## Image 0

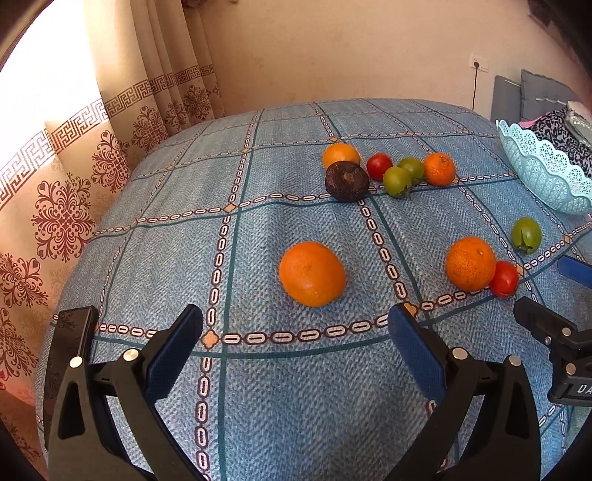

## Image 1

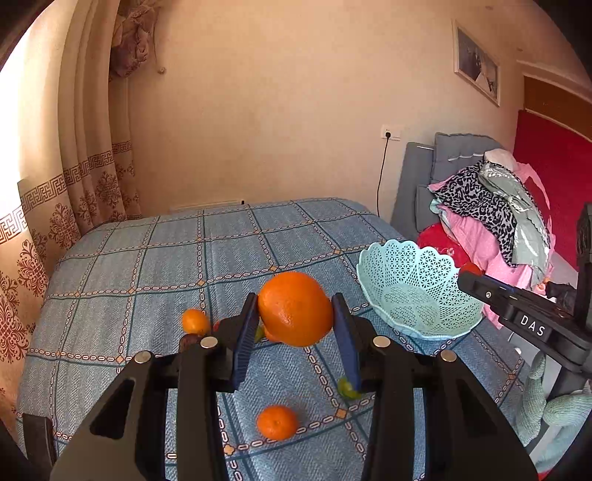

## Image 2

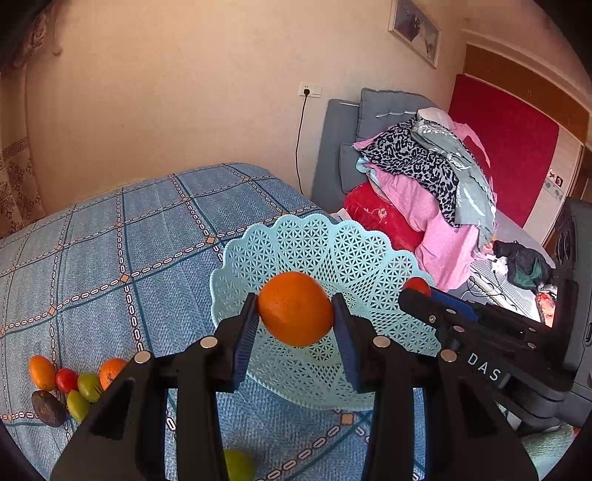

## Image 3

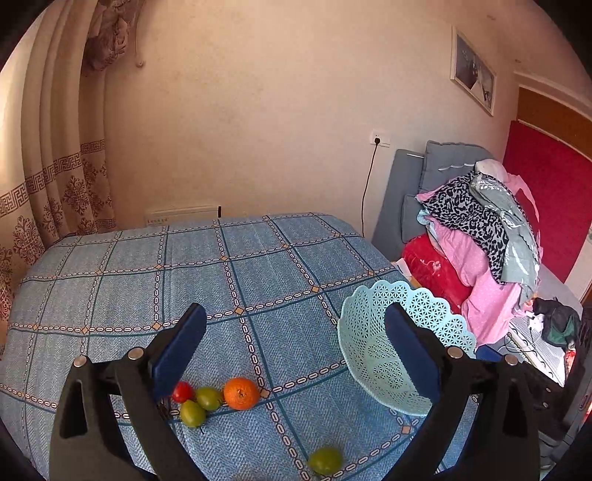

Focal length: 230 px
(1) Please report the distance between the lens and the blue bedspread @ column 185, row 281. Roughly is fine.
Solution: 345 mm.
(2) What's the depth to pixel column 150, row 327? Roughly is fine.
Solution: 261 mm.
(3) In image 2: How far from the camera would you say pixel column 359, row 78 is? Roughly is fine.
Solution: 1287 mm.
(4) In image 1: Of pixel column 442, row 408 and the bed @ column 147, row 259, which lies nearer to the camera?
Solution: Pixel column 442, row 408.
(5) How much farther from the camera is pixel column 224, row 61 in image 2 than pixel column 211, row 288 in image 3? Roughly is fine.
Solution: 455 mm.
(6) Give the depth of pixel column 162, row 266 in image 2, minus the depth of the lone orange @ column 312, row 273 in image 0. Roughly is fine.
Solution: 122 mm.
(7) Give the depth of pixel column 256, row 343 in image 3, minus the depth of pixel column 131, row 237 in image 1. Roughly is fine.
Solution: -147 mm.
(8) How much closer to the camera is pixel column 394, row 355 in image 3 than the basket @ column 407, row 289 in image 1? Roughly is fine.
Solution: 84 mm.
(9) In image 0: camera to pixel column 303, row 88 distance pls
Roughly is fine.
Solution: 970 mm.
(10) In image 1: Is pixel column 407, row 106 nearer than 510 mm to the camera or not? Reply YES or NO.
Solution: NO.
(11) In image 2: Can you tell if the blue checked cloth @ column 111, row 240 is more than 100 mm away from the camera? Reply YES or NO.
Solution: YES.
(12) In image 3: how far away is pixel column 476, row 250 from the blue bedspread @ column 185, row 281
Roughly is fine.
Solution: 1315 mm.
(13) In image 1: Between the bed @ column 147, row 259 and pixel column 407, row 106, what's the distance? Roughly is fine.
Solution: 1681 mm.
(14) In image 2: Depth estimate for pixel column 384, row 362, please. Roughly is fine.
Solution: 67 mm.
